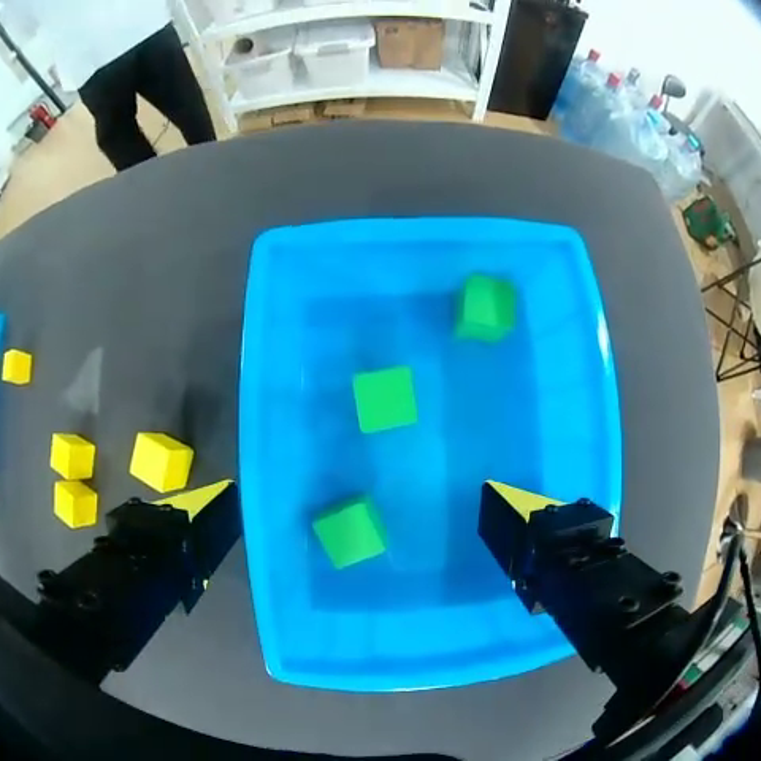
Question: In the real world, how wide is the green cube @ (384, 392), in cm?
Answer: 3.0 centimetres

Question: how far away is the yellow cube @ (162, 460) from the green cube @ (384, 392)
Use cm.
Answer: 14.3 centimetres

Question: What's the depth to the green cube @ (384, 392), in cm?
Answer: 17.0 centimetres

